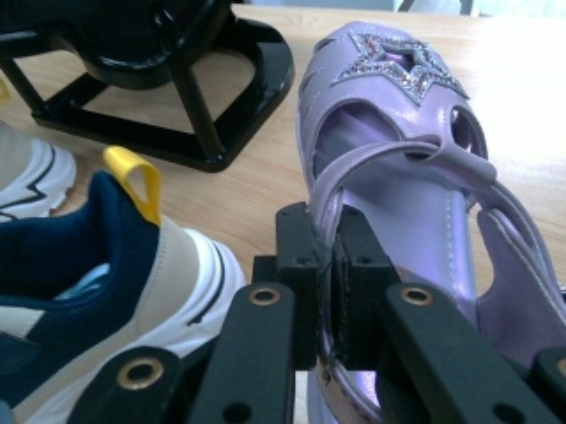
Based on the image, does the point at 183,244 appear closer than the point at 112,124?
Yes

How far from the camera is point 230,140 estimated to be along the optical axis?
1.085 feet

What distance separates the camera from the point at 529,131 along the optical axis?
0.294 metres

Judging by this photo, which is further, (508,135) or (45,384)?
(508,135)

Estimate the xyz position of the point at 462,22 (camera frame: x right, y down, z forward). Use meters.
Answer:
(0.197, -0.208, 0.417)

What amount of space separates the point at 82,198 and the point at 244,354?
12.85 inches

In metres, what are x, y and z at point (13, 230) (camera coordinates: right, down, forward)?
(-0.132, 0.009, 0.188)

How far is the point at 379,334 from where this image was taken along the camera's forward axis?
7.6 cm

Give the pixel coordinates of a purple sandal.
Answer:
(413,149)

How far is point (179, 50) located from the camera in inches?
9.88

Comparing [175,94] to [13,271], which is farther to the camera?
[175,94]

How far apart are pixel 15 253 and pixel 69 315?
5.9 cm

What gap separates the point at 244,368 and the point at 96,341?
0.500ft

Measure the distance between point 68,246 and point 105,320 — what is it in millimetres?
57

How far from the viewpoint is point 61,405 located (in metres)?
0.189

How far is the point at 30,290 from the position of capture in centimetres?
21.0

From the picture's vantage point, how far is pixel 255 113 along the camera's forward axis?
351 mm

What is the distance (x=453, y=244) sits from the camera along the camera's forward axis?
129 mm
